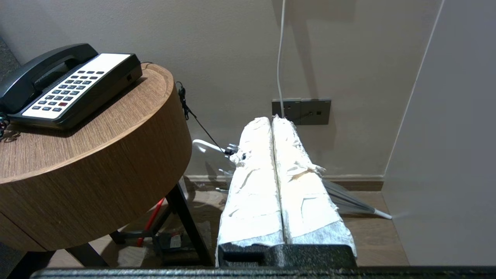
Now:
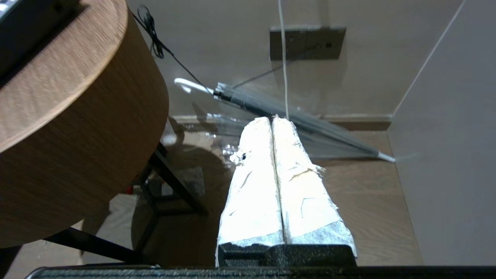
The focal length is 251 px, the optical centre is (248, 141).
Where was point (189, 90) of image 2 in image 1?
[204, 150]
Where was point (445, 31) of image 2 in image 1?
[408, 102]
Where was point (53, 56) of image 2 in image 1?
[122, 105]
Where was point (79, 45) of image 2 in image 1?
[139, 99]
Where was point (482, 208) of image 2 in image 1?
[464, 244]
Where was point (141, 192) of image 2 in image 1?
[151, 244]
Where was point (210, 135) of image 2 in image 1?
[219, 193]
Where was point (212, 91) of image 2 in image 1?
[224, 150]
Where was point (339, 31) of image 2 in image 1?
[326, 101]
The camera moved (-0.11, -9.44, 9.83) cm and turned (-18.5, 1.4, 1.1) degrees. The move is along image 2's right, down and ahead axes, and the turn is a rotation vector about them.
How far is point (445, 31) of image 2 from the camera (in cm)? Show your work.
Match in image 1: (408, 102)
Lens distortion: small
Without the rotation = (408, 102) rotated by (18.5, -1.4, -1.1) degrees = (415, 9)
Parallax in x = 415 - 445 = -30 px
Pixels from centre = 415 - 248 = 167 px
Depth = (focal length · move right - pixels from centre · move ahead) / parallax = (251 · (-0.11) - 167 · 9.83) / (-30) = (-27.61 - 1641.61) / (-30) = -1669.22 / (-30) = 55.6 cm
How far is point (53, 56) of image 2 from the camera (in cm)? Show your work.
Match in image 1: (122, 105)
Lens distortion: small
Without the rotation = (122, 105) rotated by (18.5, -1.4, -1.1) degrees = (99, 17)
Parallax in x = 99 - 53 = 46 px
Pixels from centre = 99 - 248 = -149 px
Depth = (focal length · move right - pixels from centre · move ahead) / parallax = (251 · (-0.11) - (-149) · 9.83) / 46 = (-27.61 - (-1464.67)) / 46 = 1437.06 / 46 = 31.2 cm
